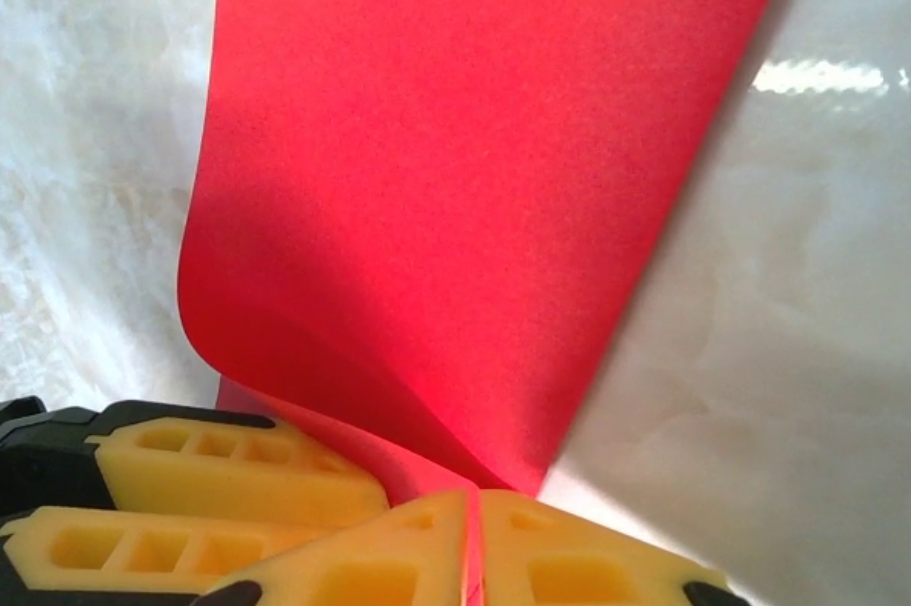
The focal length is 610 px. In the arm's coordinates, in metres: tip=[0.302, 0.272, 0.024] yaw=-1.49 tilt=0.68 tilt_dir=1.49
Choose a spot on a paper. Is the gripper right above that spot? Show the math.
Paper: pixel (487, 145)
Where the gripper would land: (529, 470)
Error right in the image ≈ -0.007 m
Error up in the image ≈ 0.055 m
Image right, in the arm's axes = (cos(yaw), sin(yaw)) = (cos(-1.49), sin(-1.49)) = (0.081, -0.997)
Image up, in the arm's axes = (-sin(yaw), cos(yaw)) = (0.997, 0.081)
Move = error right * image right + error up * image up = -0.007 * (0.081, -0.997) + 0.055 * (0.997, 0.081) = (0.054, 0.011) m
New position = tip + move = (0.302, 0.272) + (0.054, 0.011) = (0.356, 0.283) m
Distance to move = sqrt(0.054^2 + 0.011^2) = 0.055 m
Lined up (within 0.02 m)? 0.055 >= 0.02, so no
